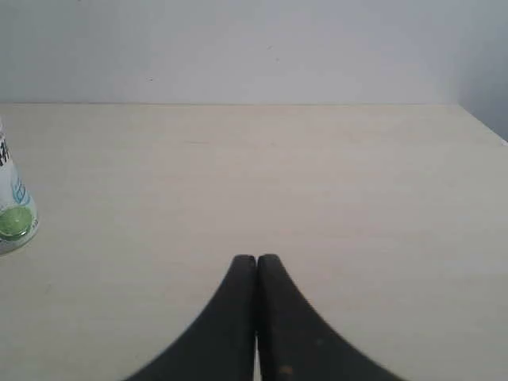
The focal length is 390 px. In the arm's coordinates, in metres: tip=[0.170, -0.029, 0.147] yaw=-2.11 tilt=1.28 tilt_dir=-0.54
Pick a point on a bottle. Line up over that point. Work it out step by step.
Bottle: at (18, 209)
Spot straight below the gripper: below the image
Offset right in the image ≈ -0.208 m
Offset up in the image ≈ 0.188 m
Image right, in the arm's axes = (cos(yaw), sin(yaw)) = (cos(-2.11), sin(-2.11)) = (-0.513, -0.858)
Image up, in the arm's axes = (-sin(yaw), cos(yaw)) = (0.858, -0.513)
Move = offset right * image right + offset up * image up = -0.208 * (-0.513, -0.858) + 0.188 * (0.858, -0.513) = (0.268, 0.082) m
New position = tip + move = (0.170, -0.029) + (0.268, 0.082) = (0.438, 0.053) m
Length of the move = sqrt(0.268^2 + 0.082^2) = 0.280 m
Lined up to begin with (within 0.02 m)? 0.280 >= 0.02, so no
